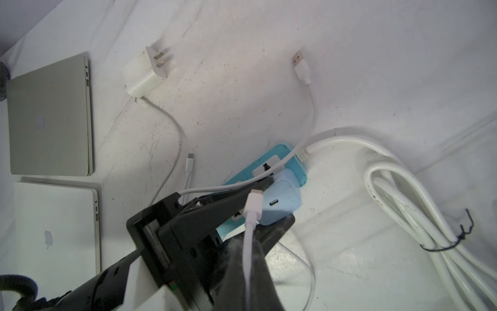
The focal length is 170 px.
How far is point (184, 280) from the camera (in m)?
0.12
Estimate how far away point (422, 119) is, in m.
0.17
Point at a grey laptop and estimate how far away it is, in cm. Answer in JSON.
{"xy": [47, 94], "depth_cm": 36.6}
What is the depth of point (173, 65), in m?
0.27
